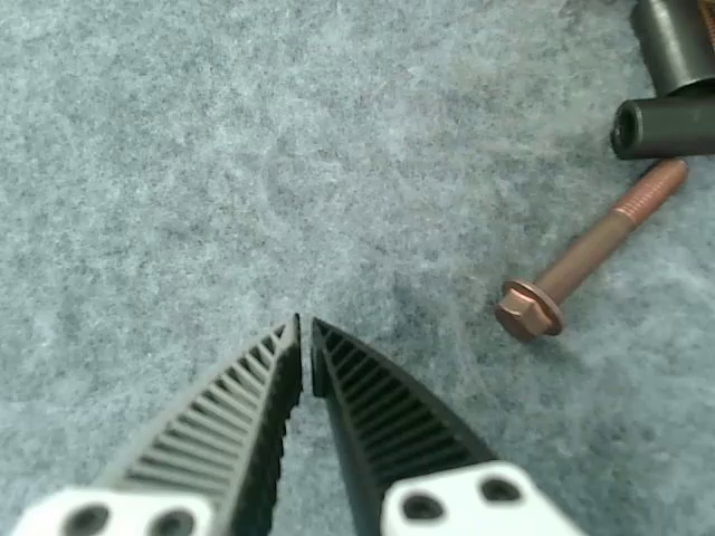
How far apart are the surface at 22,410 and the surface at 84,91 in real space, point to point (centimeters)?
10.4
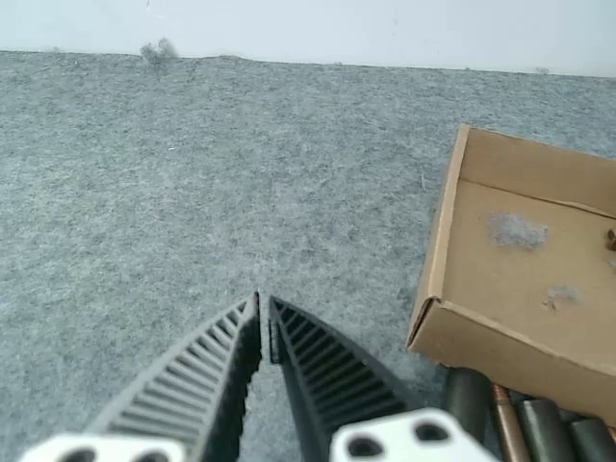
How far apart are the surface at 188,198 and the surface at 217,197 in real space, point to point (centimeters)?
1.7
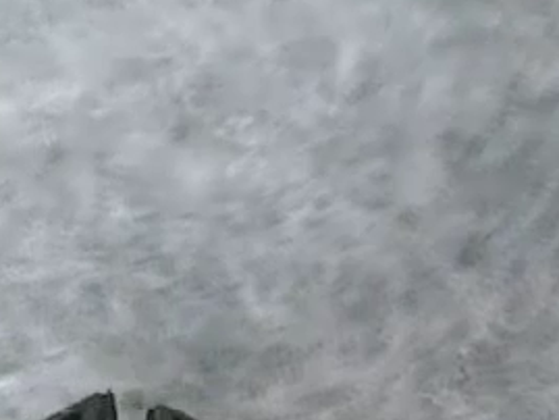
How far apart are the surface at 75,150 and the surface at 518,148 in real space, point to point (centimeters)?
6.7
